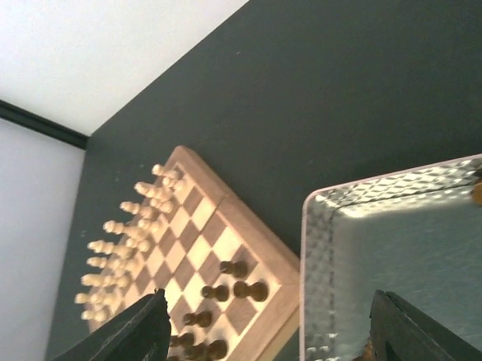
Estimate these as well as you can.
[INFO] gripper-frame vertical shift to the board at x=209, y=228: 4.4 inches down
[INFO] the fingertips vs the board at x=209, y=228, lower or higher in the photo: Lower
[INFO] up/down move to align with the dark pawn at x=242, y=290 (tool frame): 4.3 inches down
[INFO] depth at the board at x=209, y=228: 13.8 inches
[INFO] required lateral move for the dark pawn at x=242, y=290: Left
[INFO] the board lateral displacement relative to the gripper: 2.4 inches to the left
